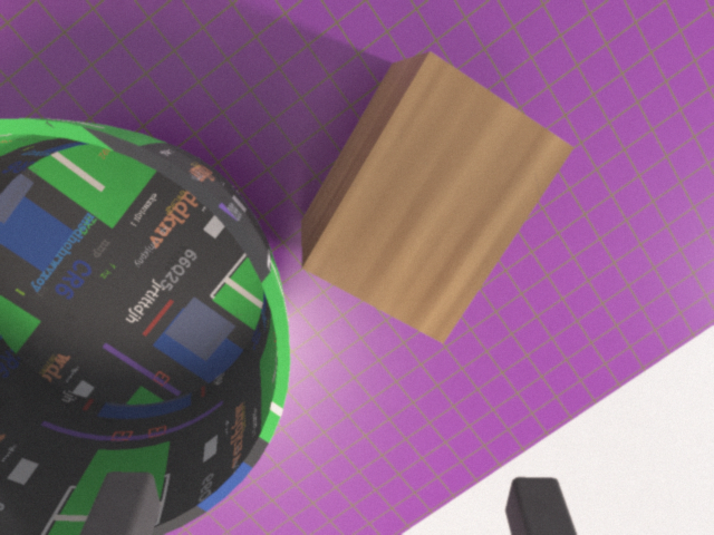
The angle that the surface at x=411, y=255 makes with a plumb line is 90 degrees.
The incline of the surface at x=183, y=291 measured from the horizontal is 0 degrees.
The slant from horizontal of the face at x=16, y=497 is 86 degrees.
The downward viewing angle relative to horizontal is 72 degrees.
